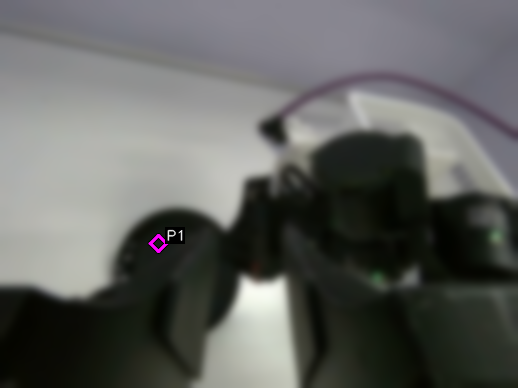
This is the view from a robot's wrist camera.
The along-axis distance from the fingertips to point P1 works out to 13.4 cm.
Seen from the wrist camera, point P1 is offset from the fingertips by 12.9 cm to the left.
